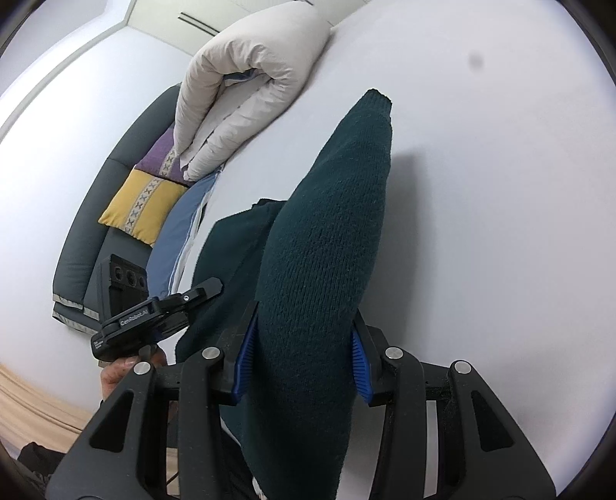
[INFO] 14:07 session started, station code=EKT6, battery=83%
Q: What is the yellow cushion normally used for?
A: Comfort and decoration
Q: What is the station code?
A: The station code is EKT6.
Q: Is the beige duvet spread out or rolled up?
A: Rolled up
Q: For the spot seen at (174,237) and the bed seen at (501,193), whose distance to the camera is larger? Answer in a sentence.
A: When the spot seen at (174,237) and the bed seen at (501,193) are compared by camera distance, the farther is the spot seen at (174,237).
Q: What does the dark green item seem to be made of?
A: It seems to be made of knitted fabric.
